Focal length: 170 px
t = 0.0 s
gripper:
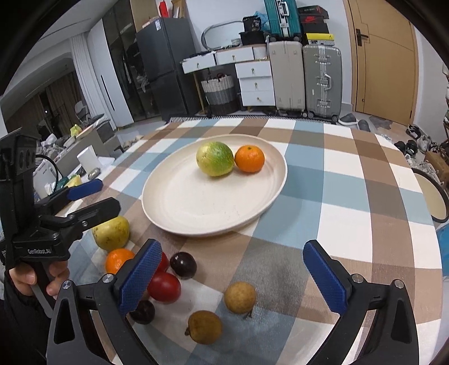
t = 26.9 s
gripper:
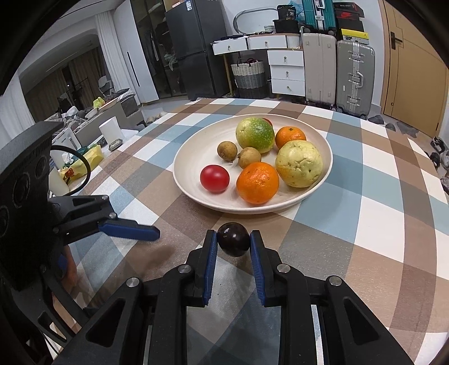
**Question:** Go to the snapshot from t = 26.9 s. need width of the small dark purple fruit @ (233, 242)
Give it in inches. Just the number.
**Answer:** 0.9

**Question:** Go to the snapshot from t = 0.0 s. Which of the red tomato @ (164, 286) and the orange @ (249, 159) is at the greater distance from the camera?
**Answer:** orange

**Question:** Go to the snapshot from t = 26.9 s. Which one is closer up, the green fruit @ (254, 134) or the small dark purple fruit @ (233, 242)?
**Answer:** small dark purple fruit

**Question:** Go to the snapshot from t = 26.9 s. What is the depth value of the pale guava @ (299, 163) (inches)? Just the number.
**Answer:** 5.6

